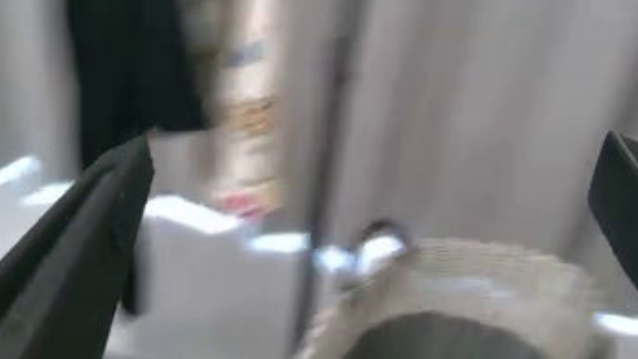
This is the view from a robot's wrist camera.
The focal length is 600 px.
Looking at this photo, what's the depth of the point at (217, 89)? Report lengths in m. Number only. 0.54
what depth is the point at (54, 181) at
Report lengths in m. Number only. 1.41
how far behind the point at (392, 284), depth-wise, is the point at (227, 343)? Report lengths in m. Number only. 0.32
